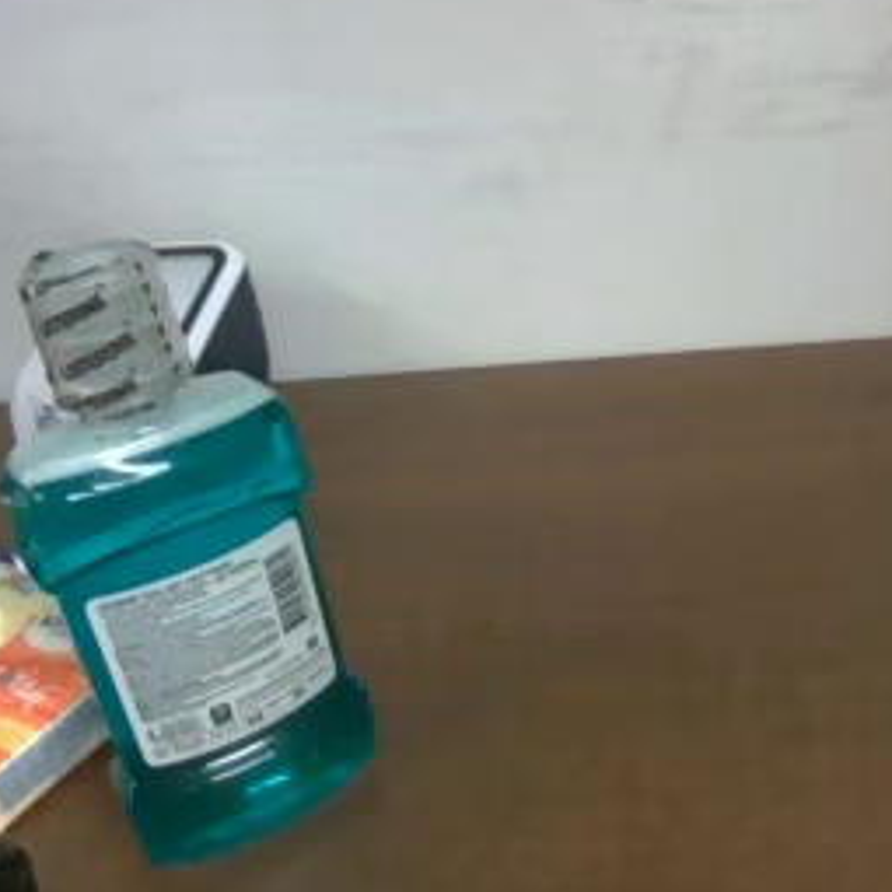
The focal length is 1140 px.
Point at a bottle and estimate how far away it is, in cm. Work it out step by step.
Location: (152, 491)
Edges: (44, 585), (306, 486)
Size in pixels = √((306 − 44)² + (585 − 486)²) = 280 px
Physical size ≈ 6.9 cm
Distance from the camera = focal length × physical size / size in pixels = 1140 × 6.9 / 280 = 28.1 cm
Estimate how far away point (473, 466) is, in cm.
53.5
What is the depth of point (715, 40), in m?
0.55
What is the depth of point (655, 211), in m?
0.59
